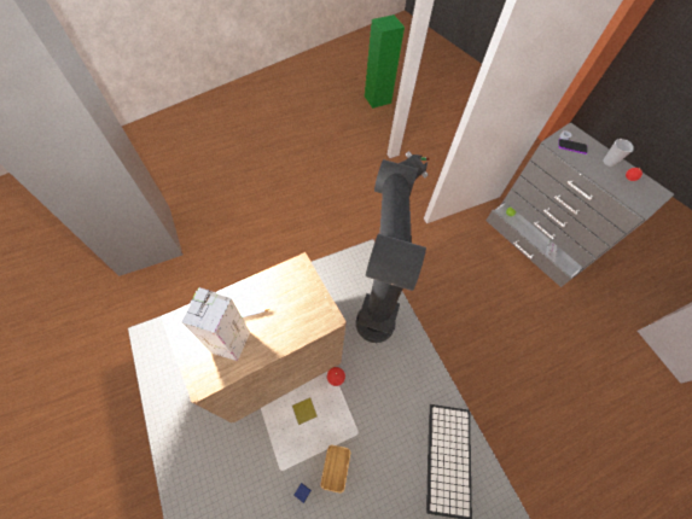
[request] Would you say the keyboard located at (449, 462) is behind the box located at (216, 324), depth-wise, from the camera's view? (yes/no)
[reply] Yes.
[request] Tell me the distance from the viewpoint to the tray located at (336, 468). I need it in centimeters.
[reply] 113.7
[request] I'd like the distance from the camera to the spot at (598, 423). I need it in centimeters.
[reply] 188.4
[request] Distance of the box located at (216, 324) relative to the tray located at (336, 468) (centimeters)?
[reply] 69.1
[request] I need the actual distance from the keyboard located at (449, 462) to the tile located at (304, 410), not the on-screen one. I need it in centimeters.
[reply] 47.0
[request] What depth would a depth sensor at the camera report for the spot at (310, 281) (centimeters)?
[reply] 100.1
